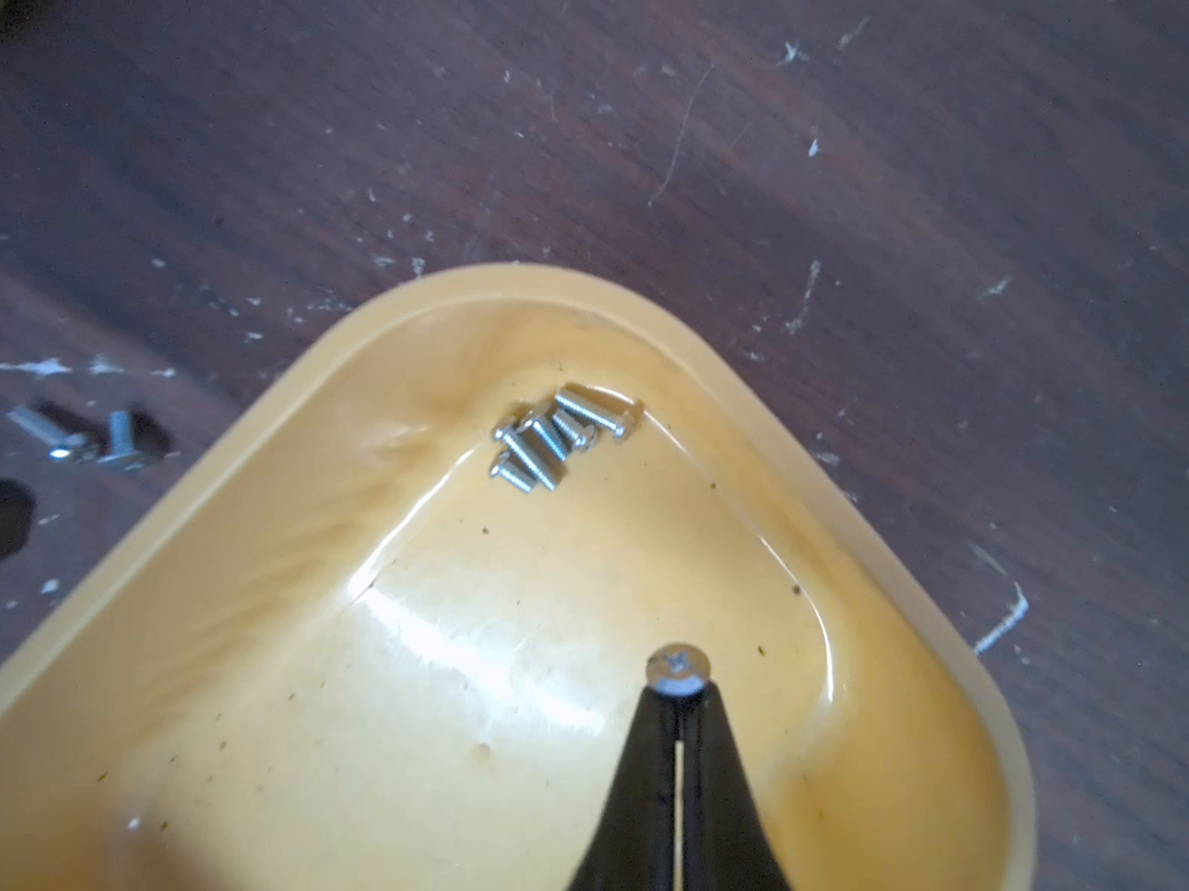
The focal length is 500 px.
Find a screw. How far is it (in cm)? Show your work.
Pixel: (678, 670)
Edge pixels: (646, 670), (710, 670)
Apparent span = 710 − 646 = 64 px
Physical span ≈ 1.2 cm
Depth = focal length × physical span / apparent span = 500 × 1.2 / 64 = 9.4 cm
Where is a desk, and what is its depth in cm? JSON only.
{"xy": [959, 192], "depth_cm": 14.7}
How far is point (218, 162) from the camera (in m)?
0.143
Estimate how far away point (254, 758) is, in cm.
15.4
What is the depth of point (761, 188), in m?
0.146
